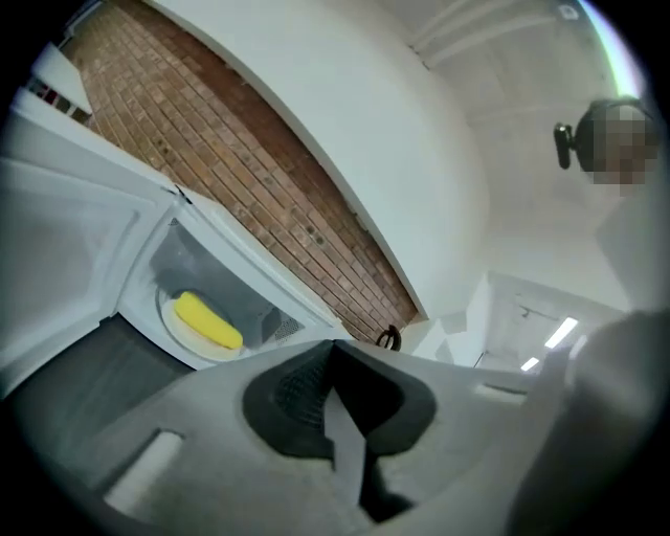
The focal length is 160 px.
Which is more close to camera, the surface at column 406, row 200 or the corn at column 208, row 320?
the corn at column 208, row 320
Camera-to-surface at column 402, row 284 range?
1.029 m
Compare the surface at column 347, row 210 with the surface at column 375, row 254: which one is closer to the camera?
the surface at column 347, row 210
